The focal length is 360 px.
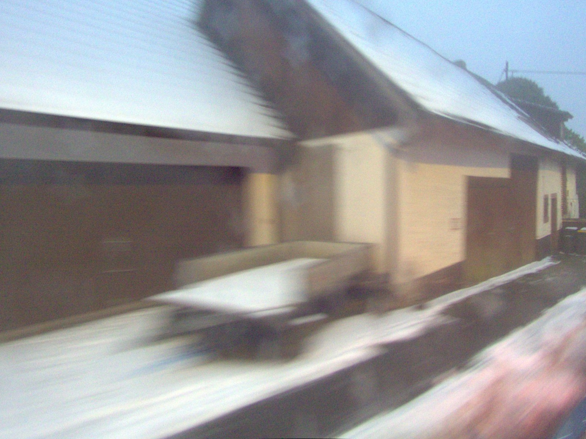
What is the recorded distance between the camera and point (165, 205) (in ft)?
20.1

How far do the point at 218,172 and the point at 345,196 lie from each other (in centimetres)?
241

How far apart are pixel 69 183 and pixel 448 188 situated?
6045 millimetres

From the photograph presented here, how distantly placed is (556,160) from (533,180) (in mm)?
3487

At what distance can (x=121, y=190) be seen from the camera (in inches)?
222

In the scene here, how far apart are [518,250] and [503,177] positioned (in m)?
2.37

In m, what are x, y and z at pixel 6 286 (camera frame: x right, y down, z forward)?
(-3.62, 0.81, 4.75)

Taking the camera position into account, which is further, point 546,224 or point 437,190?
point 546,224

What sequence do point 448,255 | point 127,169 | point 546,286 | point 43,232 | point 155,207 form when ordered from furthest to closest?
point 546,286 → point 448,255 → point 155,207 → point 127,169 → point 43,232

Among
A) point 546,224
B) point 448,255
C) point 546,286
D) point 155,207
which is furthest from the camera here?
point 546,224

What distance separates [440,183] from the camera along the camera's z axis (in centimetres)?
625

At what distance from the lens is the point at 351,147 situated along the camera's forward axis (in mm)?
6156

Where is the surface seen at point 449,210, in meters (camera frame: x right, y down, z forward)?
(2.87, -0.16, 6.55)

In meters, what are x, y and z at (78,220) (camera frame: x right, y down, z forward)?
(-3.02, 0.02, 5.25)

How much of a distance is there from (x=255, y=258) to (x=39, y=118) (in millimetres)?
3183

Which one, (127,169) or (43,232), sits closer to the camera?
(43,232)

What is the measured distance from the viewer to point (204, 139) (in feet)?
20.6

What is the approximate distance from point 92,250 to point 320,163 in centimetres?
390

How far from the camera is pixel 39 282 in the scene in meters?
4.95

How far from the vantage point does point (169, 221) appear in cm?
621

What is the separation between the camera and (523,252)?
10065mm

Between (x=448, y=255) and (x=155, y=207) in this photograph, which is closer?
(x=155, y=207)

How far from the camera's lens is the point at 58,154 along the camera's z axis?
4871mm
